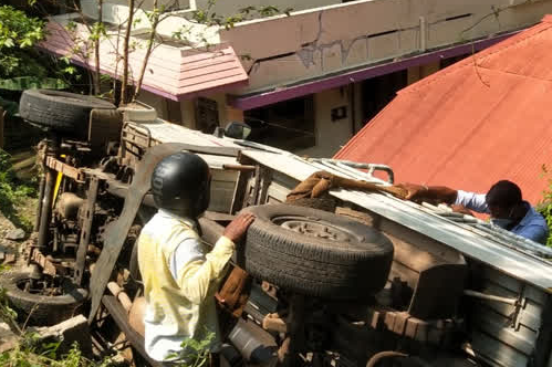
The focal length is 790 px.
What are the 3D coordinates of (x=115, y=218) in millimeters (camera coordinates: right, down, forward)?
(-1333, 292, 6694)

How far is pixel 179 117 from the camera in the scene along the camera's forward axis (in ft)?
52.4

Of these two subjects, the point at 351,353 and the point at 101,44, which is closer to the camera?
the point at 351,353

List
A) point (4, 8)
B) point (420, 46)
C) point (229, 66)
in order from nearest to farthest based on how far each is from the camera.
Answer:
point (4, 8) < point (229, 66) < point (420, 46)

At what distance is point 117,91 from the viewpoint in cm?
1516

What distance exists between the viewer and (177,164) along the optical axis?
4168mm

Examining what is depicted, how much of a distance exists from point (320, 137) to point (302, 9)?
297 centimetres

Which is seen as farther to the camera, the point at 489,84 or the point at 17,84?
the point at 17,84

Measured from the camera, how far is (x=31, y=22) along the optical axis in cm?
1252

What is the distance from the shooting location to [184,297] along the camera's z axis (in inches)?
167

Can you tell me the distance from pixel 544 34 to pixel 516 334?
9727mm

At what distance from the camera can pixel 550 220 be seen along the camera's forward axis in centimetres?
764

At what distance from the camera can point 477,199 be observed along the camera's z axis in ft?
22.2

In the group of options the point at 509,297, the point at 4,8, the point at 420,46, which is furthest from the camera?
the point at 420,46

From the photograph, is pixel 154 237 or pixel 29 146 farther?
pixel 29 146

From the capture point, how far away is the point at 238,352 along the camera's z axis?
508 cm

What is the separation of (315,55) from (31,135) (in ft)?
18.8

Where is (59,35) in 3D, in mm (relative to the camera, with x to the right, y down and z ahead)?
(-4502, -3071, 16869)

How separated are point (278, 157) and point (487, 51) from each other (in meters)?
7.95

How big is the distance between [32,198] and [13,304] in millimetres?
4456

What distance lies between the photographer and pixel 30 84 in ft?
48.6

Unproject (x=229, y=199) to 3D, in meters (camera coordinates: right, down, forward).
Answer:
(-0.36, 0.13, 6.26)

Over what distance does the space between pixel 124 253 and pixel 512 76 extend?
7696mm
